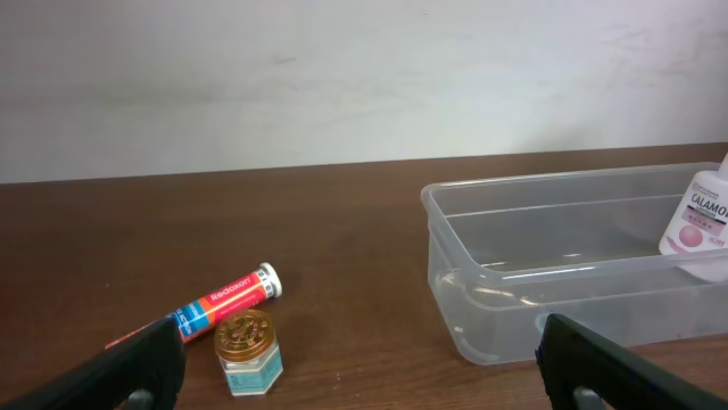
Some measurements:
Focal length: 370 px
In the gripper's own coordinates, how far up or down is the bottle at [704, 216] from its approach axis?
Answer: 84 mm down
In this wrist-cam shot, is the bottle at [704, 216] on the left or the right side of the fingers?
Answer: right
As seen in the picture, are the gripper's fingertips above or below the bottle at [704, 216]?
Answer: below
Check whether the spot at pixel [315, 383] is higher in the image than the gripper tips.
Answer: no
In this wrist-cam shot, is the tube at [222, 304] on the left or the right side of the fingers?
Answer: left
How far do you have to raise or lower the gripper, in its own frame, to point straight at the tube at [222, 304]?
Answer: 138 mm down
